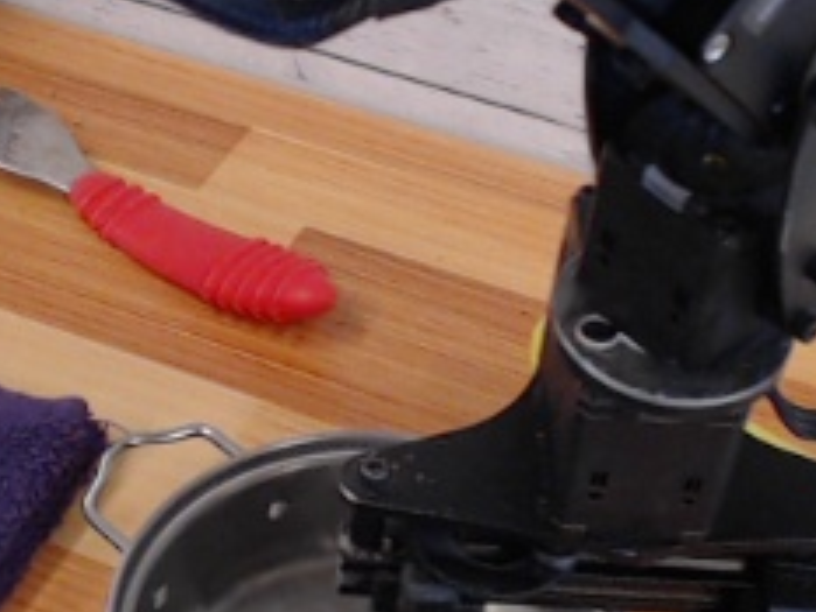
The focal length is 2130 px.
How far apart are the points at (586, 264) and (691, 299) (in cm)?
2.3
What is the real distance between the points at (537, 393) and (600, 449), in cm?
4.2
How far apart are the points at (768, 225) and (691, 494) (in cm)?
6.3
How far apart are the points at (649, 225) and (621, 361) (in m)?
0.03
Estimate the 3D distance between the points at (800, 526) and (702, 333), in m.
0.07
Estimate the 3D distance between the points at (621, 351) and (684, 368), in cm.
1.1
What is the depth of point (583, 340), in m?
0.34
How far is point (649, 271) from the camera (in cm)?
33.5
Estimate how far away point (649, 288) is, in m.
0.34
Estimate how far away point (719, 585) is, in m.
0.40
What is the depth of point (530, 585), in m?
0.40
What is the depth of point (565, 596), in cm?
39.9
